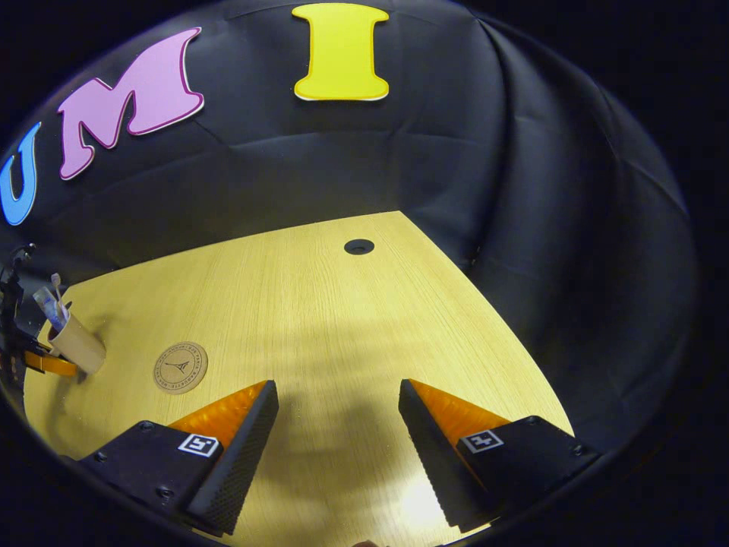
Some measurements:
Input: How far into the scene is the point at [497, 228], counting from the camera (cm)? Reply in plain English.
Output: The point at [497, 228] has a depth from the camera of 48.9 centimetres.
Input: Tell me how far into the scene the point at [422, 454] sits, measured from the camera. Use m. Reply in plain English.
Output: Measured from the camera, the point at [422, 454] is 0.087 metres away.
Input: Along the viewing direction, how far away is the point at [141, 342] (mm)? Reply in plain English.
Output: The point at [141, 342] appears at a camera distance of 253 millimetres.
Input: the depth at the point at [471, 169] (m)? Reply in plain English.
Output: In camera coordinates, the point at [471, 169] has a depth of 0.465 metres.
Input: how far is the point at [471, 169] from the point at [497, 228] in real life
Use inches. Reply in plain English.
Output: The point at [471, 169] lies at a distance from the point at [497, 228] of about 6.2 inches.
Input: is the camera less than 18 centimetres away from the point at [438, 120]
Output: No
